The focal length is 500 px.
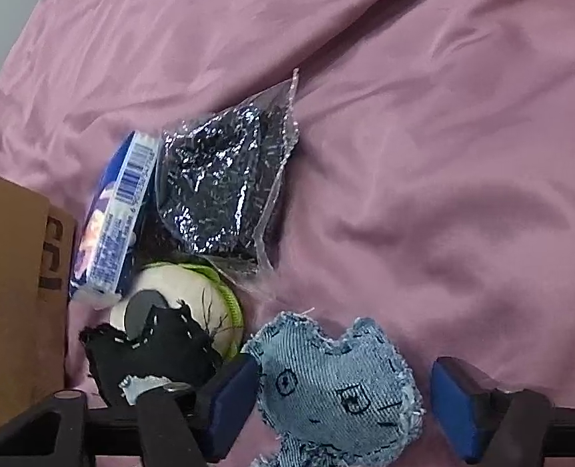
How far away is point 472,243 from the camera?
0.146 meters

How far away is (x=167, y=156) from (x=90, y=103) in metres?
0.188

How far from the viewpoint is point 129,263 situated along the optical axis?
197 mm

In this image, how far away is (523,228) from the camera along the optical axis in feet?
0.446

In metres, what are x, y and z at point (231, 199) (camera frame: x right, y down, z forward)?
(-0.021, -0.013, 0.183)

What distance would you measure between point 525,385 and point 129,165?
175mm

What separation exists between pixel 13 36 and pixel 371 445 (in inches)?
63.36

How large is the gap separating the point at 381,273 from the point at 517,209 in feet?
0.169

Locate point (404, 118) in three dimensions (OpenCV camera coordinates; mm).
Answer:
(43, -43, 179)

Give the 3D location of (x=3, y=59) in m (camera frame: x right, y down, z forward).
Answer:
(-0.894, -0.535, 1.294)

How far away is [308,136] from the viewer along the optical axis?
202 mm

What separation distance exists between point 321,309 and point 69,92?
33.0cm

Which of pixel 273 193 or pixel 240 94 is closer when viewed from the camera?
pixel 273 193

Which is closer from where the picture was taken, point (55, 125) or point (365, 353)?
point (365, 353)

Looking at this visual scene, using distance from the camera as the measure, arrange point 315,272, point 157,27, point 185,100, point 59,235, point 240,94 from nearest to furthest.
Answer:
point 315,272 → point 240,94 → point 185,100 → point 59,235 → point 157,27

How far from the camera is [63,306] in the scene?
272mm

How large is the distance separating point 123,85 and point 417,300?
0.260 meters

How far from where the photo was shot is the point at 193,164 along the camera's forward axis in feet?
0.630

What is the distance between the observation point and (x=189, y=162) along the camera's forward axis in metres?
0.193

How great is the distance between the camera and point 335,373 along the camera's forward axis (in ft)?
0.493

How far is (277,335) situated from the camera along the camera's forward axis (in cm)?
16.3

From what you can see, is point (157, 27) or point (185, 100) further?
point (157, 27)

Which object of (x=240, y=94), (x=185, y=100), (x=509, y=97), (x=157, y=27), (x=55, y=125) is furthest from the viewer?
(x=55, y=125)
